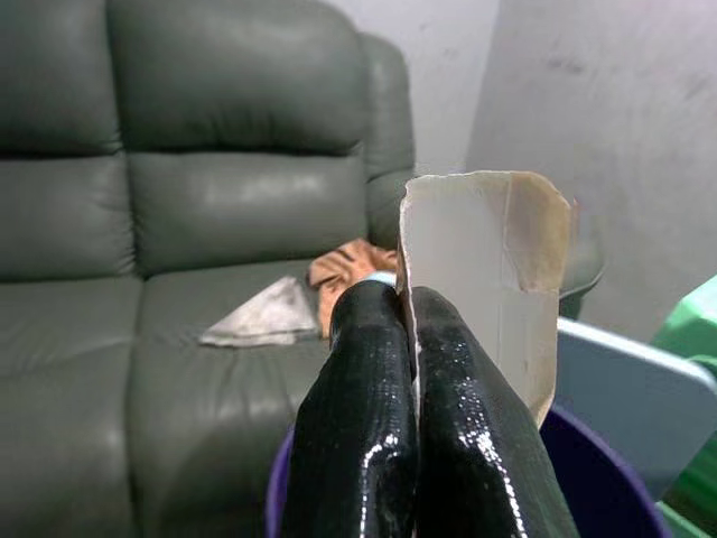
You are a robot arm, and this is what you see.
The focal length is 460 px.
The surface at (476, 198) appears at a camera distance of 5.1 inches.
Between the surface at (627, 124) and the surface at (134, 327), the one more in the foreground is the surface at (134, 327).
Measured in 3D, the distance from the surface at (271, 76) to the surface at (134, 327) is 21.9 inches.
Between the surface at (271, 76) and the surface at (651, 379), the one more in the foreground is the surface at (651, 379).
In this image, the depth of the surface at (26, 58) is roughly 31.5 inches.
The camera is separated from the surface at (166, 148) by 35.6 inches.
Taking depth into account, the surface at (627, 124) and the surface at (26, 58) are 48.9 inches apart.
